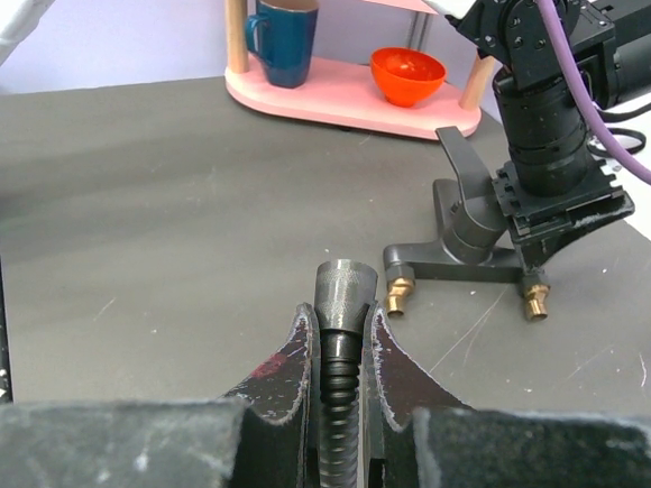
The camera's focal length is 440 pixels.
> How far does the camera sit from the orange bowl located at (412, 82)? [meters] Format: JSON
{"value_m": 0.602}
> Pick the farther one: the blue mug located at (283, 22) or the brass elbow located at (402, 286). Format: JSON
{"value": "blue mug"}
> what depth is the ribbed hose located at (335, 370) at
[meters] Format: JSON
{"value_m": 0.091}
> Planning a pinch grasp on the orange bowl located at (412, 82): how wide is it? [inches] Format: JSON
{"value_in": 4.1}
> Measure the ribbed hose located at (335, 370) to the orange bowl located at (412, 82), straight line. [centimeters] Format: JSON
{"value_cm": 58.1}
